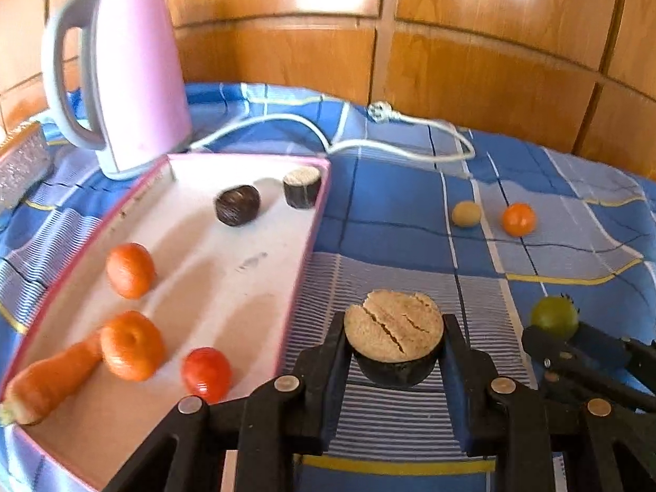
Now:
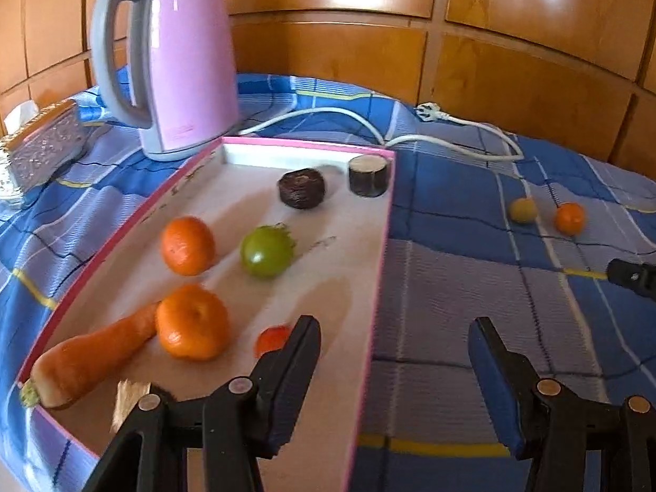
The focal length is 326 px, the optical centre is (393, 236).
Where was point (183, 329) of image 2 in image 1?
[121, 354]
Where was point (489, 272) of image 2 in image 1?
[421, 283]
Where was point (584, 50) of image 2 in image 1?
[543, 41]
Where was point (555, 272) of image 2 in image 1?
[497, 279]
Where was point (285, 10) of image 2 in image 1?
[234, 17]
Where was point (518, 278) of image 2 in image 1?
[453, 287]
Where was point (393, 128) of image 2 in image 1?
[340, 133]
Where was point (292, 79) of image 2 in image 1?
[242, 86]
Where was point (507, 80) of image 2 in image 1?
[460, 75]
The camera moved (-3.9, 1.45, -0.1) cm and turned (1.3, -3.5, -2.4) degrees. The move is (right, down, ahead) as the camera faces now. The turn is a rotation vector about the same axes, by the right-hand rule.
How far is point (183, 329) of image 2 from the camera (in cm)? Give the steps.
Same point in image 1: (121, 354)
Lens distortion: too large to triangulate
Depth by eye: about 12.6 cm
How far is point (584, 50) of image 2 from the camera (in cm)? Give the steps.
Same point in image 1: (543, 41)
Lens distortion: too large to triangulate
Depth by eye: about 40.6 cm
